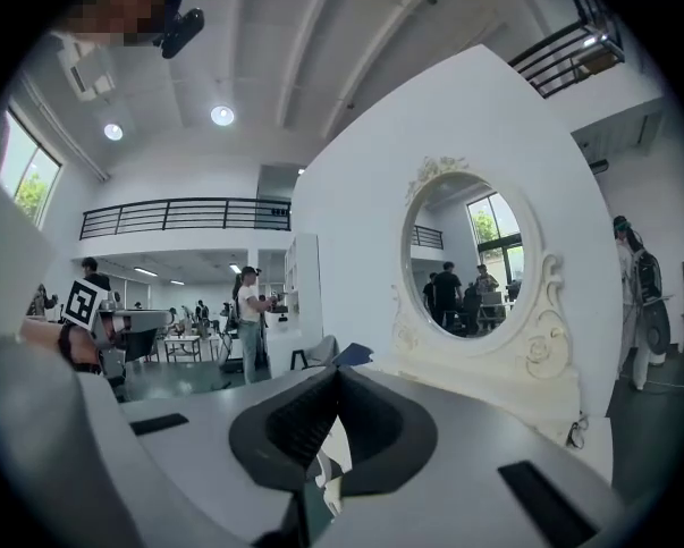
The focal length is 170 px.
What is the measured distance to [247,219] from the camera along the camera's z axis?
377.3 centimetres

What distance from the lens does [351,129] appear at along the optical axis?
3.958 feet

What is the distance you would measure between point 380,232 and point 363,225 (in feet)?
0.613

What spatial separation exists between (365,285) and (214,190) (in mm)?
4641

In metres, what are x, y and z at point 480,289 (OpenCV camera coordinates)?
(0.455, 0.049, 0.475)

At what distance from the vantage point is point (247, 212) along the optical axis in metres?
3.793

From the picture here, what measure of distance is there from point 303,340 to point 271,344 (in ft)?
1.102

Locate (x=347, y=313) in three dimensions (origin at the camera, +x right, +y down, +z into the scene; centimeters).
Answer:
(4.4, 30.2, 127.4)

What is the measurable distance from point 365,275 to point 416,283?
1.239ft

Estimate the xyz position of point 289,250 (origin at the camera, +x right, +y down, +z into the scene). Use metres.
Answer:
(-0.743, -0.343, 2.363)

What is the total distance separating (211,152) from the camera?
335.9 centimetres

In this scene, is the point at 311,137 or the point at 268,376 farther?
the point at 311,137

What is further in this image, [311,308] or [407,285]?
[311,308]

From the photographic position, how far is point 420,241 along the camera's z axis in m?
0.704

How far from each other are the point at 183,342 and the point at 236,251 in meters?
2.389

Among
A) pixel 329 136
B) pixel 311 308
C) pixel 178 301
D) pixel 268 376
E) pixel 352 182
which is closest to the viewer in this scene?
pixel 352 182

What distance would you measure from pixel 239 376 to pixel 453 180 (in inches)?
132.87

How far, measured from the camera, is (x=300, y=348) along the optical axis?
1.691m

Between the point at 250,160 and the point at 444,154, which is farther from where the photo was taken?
the point at 250,160

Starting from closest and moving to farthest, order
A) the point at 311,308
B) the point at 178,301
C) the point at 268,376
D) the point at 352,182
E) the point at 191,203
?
1. the point at 352,182
2. the point at 311,308
3. the point at 268,376
4. the point at 191,203
5. the point at 178,301

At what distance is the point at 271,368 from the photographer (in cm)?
154.7

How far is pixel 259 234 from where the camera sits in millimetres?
3730

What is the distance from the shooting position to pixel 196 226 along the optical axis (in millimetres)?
3175
